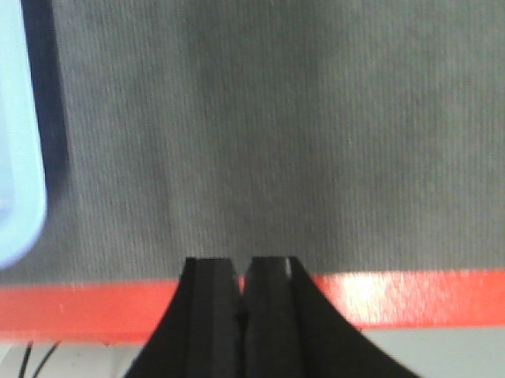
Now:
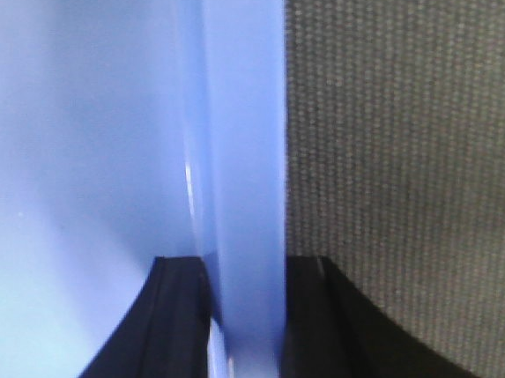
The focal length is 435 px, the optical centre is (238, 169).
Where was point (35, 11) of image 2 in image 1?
out of view
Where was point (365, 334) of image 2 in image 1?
on the gripper
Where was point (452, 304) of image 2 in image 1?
[154, 21]
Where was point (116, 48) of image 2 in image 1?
out of view
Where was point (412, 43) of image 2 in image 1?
out of view
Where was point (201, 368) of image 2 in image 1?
on the gripper
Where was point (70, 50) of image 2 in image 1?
out of view
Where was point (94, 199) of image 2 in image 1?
out of view
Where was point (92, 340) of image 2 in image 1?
out of view
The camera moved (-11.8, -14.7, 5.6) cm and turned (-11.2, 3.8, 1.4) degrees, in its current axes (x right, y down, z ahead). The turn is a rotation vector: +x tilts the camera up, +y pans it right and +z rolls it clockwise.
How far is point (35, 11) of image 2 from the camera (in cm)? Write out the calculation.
Match in image 1: out of view, so can't triangulate
Estimated depth ≈ 10.1 cm
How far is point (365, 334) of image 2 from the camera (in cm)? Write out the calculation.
Match in image 1: it moves with the camera, so can't triangulate
Estimated depth ≈ 7.5 cm
